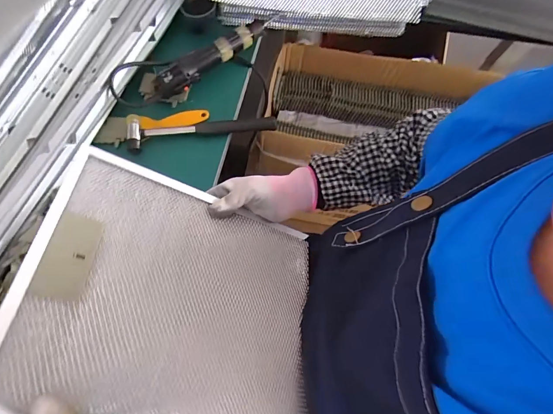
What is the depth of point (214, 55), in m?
0.544
